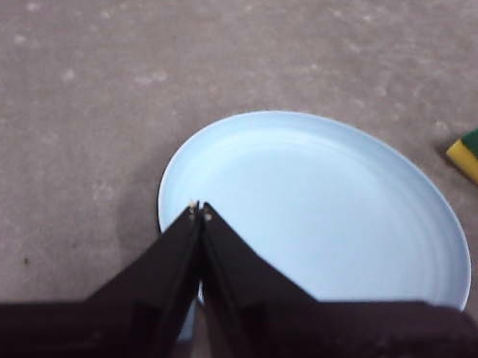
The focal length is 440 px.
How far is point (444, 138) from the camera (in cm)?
41.0
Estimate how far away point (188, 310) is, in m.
0.106
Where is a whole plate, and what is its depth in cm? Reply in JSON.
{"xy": [330, 205], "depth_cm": 32.7}
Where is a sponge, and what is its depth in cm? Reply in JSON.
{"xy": [476, 152], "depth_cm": 35.6}
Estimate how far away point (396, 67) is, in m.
0.499
